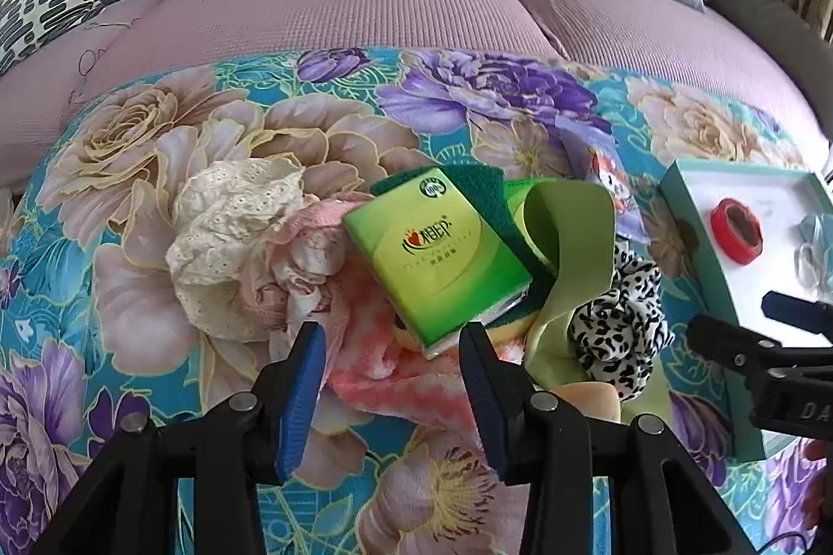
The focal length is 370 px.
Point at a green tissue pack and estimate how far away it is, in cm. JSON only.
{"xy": [446, 273], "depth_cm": 13.4}
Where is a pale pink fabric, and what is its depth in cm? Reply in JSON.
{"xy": [595, 20], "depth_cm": 42.0}
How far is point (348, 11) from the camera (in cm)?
40.3
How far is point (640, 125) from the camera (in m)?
0.278
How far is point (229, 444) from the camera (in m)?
0.061
